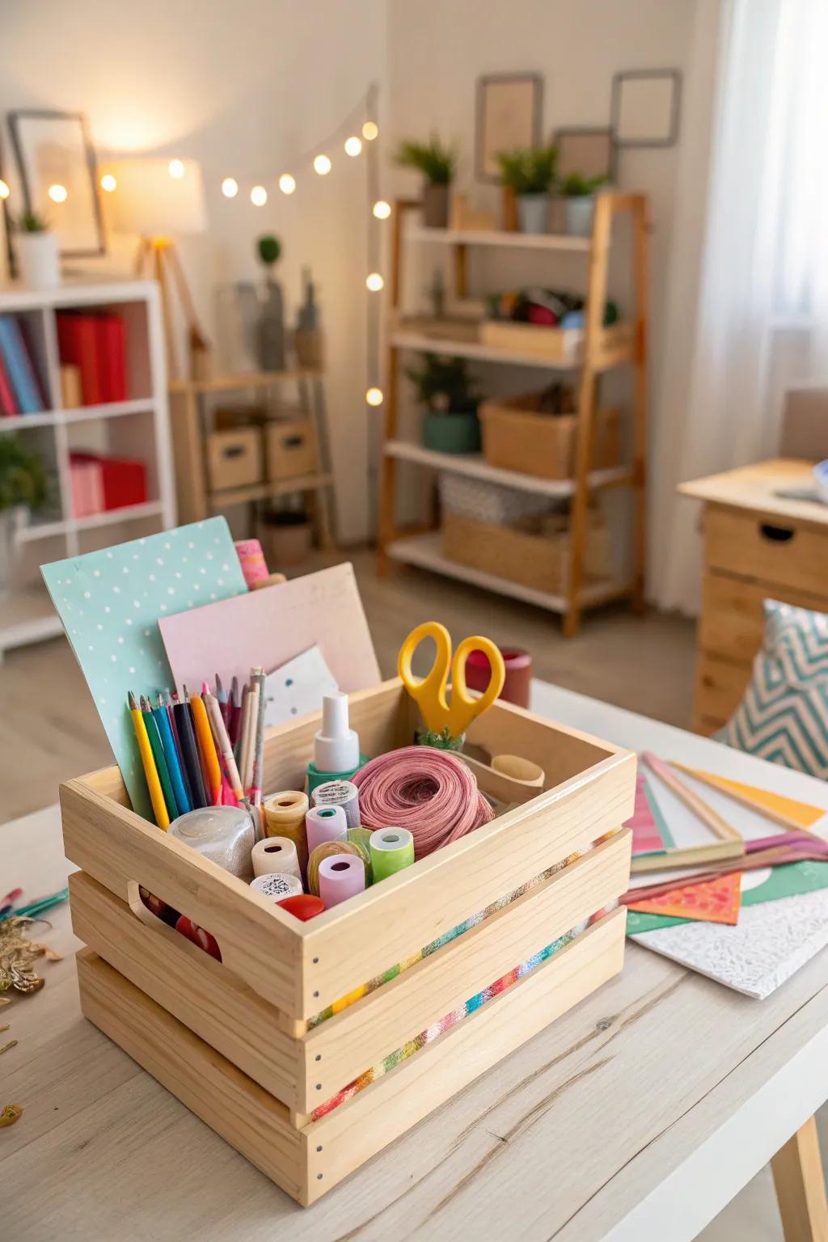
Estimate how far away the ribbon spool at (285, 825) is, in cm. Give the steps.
Opposite edges: (304, 792), (302, 874)
Actual size parallel to the image plane ≈ 6.5 cm
Size in pixels = √((304 - 302)² + (874 - 792)²) = 82 px
Focal length ≈ 1180 px
Distance from the camera = focal length · actual size / size in pixels = 1180 · 6.5 / 82 = 93.5 cm
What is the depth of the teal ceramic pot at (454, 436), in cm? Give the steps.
Opposite edges: (421, 434), (480, 434)
Actual size parallel to the image plane ≈ 19.8 cm
Size in pixels = 480 - 421 = 59 px
Distance from the camera = focal length · actual size / size in pixels = 1180 · 19.8 / 59 = 396.0 cm
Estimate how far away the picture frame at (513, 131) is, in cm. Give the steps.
Opposite edges: (497, 74), (497, 182)
Actual size parallel to the image plane ≈ 35.9 cm
Size in pixels = 182 - 74 = 108 px
Distance from the camera = focal length · actual size / size in pixels = 1180 · 35.9 / 108 = 392.2 cm
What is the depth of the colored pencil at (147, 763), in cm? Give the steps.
Opposite edges: (133, 695), (165, 831)
Actual size parallel to the image plane ≈ 11.2 cm
Size in pixels = √((165 - 133)² + (831 - 695)²) = 140 px
Distance from the camera = focal length · actual size / size in pixels = 1180 · 11.2 / 140 = 94.4 cm
